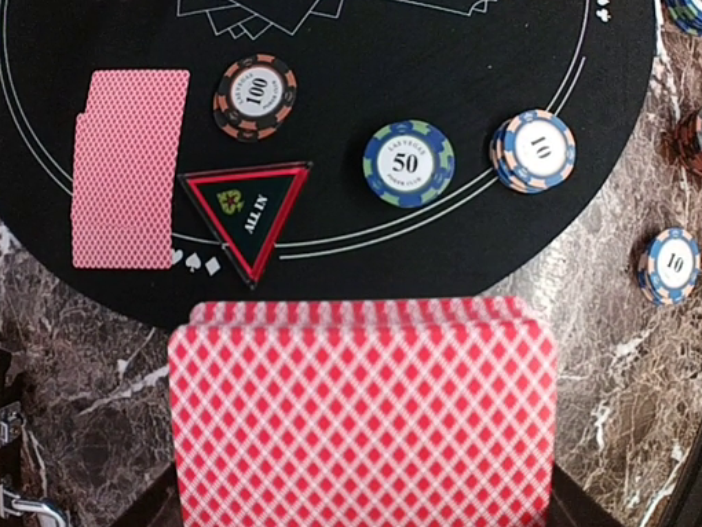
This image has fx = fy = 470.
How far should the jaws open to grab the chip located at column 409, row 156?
4.3 centimeters

